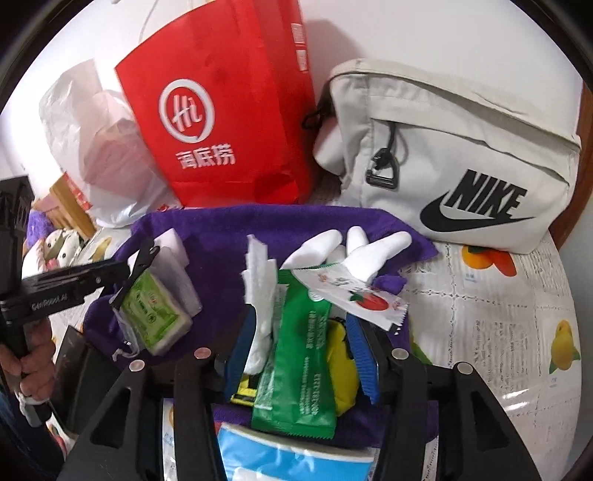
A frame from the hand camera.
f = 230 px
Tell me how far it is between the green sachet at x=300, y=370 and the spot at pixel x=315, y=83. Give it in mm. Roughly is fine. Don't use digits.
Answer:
three hundred twenty-seven millimetres
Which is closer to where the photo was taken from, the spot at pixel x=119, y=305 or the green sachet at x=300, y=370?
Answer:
the green sachet at x=300, y=370
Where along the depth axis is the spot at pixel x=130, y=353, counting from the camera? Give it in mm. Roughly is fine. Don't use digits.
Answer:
one hundred eighty millimetres
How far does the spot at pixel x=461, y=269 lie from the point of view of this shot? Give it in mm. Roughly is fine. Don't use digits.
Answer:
two hundred three millimetres
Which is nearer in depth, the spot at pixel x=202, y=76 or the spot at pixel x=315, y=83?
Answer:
the spot at pixel x=202, y=76
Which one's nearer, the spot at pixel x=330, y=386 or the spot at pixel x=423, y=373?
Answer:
the spot at pixel x=423, y=373
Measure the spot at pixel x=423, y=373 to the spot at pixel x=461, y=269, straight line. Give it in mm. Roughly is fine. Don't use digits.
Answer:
one hundred ninety-four millimetres
